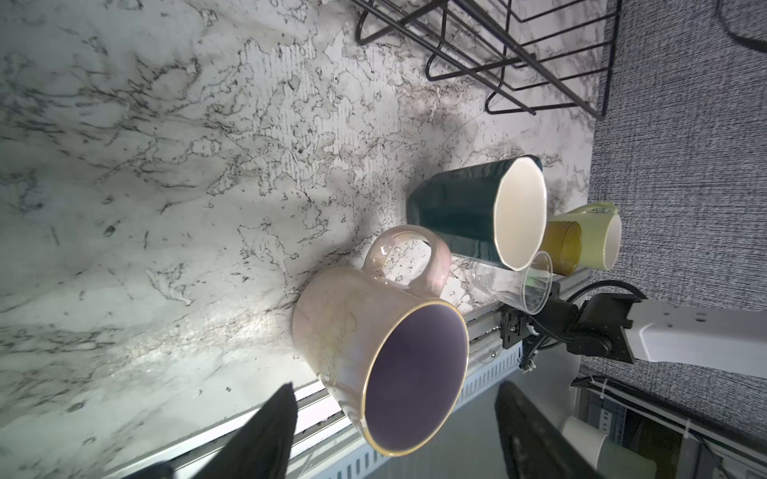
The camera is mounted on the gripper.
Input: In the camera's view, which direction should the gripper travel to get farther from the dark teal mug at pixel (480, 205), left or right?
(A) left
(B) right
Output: A
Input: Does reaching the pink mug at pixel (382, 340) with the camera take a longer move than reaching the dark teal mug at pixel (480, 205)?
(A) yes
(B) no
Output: B
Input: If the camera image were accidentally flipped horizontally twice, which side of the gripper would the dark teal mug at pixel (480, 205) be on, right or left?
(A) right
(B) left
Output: A
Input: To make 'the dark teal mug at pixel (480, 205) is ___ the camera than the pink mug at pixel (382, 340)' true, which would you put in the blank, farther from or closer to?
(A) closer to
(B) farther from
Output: B
